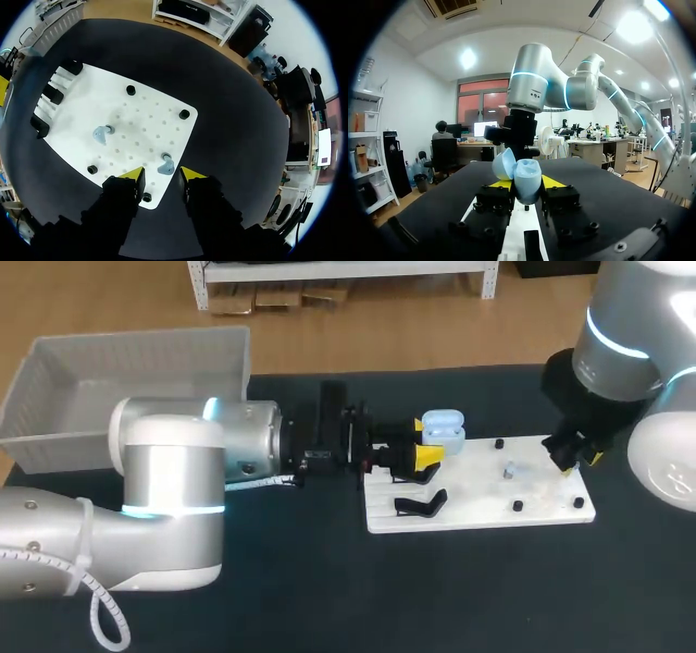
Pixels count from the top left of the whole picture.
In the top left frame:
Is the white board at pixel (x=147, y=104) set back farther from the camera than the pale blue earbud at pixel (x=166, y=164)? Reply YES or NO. YES
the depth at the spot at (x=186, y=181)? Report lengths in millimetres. 84 millimetres
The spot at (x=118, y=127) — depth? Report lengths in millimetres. 144 millimetres
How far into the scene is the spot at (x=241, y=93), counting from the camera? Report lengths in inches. 8 inches
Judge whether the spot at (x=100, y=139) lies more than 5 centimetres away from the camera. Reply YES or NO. YES
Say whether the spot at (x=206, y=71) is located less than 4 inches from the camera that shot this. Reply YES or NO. NO
